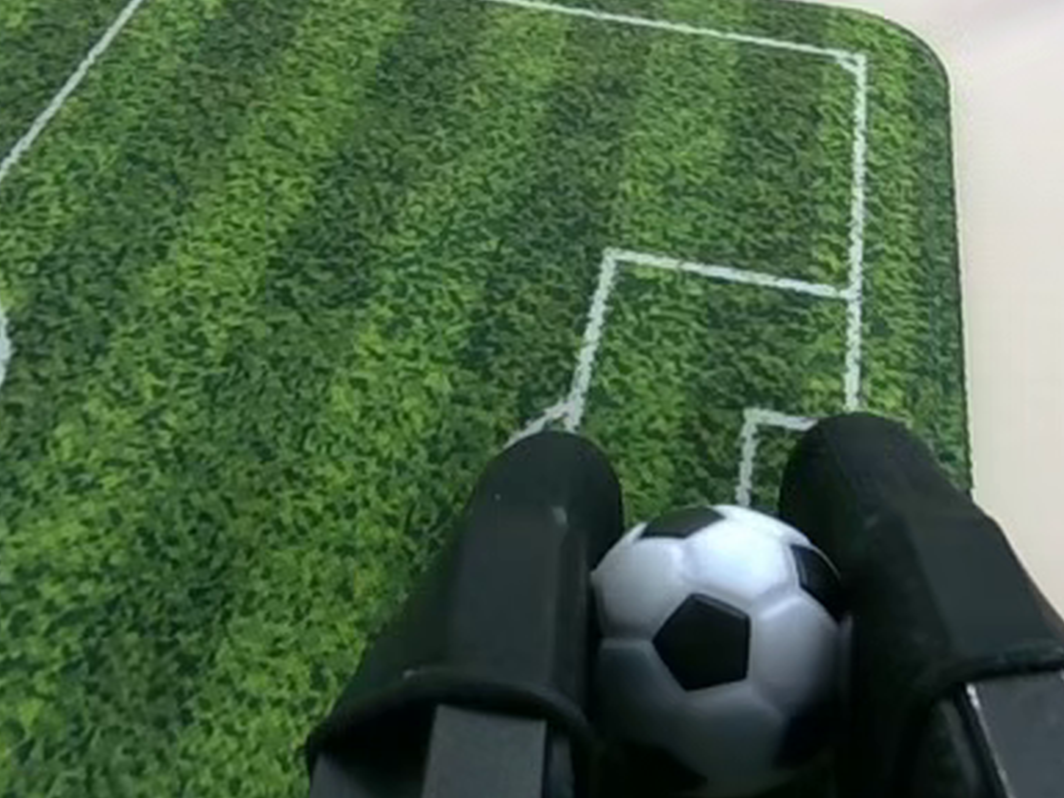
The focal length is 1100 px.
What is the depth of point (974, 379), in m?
0.129
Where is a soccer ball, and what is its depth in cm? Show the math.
Location: (719, 658)
Opposite edges: (719, 509), (719, 796)
Apparent size = 796 - 509 = 287 px
True size: about 2.1 cm
Distance = focal length * true size / apparent size = 1100 * 2.1 / 287 = 8.0 cm
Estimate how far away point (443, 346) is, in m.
0.121
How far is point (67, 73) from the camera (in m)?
0.150
